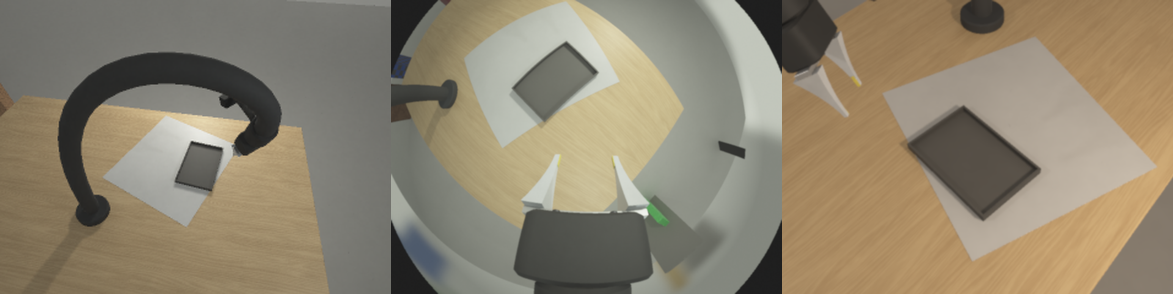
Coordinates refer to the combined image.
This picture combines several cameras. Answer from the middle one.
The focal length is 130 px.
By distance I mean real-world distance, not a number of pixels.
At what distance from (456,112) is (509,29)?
284mm

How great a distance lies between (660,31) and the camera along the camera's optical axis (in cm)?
100.1

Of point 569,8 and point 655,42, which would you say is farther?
point 655,42

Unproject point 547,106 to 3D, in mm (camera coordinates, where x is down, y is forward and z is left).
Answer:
(-95, 283, 91)

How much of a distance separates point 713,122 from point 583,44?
8.610ft

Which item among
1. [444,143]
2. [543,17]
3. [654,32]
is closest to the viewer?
[543,17]

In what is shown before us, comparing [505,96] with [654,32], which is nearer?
[505,96]

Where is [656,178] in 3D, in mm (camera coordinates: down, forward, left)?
(412, 1463, -898)

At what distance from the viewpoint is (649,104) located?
33.1 centimetres

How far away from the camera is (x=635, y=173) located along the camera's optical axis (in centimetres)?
37.6

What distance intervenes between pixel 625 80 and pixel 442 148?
61.5 cm

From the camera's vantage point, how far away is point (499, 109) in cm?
26.3

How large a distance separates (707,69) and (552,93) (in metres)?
2.701

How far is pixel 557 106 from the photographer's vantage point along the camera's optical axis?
28.7 centimetres

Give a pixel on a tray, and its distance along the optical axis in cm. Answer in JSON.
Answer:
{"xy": [554, 80], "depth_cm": 27.1}

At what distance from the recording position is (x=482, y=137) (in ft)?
0.882

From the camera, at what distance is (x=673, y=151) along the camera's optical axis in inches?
55.75

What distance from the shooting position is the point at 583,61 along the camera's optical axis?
270mm
